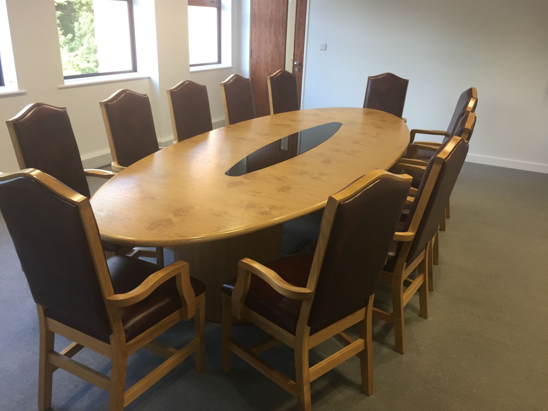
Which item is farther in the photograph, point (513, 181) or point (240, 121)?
point (513, 181)

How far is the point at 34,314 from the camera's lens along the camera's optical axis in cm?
226

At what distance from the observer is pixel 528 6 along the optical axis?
4.68m

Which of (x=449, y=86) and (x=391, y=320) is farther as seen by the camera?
(x=449, y=86)

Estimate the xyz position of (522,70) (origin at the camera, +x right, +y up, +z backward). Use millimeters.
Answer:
(2767, 1508, -4891)

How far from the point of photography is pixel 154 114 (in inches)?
205

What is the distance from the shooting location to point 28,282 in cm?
152

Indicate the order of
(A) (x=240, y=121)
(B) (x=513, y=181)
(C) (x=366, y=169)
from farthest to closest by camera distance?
(B) (x=513, y=181)
(A) (x=240, y=121)
(C) (x=366, y=169)

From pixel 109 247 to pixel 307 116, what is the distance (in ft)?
7.07

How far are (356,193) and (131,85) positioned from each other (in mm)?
4169

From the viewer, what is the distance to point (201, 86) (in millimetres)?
3344

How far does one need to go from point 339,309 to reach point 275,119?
7.29ft

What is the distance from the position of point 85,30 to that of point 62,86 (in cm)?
78

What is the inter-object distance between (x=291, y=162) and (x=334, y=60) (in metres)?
3.84

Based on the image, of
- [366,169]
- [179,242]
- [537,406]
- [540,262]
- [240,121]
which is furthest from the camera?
[240,121]

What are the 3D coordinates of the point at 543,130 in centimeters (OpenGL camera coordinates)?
(307, 85, -499)

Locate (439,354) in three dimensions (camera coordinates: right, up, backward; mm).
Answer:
(810, -725, -2143)

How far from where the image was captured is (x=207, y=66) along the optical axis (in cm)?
618

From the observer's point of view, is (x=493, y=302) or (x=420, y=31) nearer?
(x=493, y=302)

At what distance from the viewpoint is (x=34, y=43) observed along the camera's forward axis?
148 inches

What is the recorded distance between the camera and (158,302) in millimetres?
1623

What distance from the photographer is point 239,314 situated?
1724mm

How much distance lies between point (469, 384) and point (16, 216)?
6.33 feet
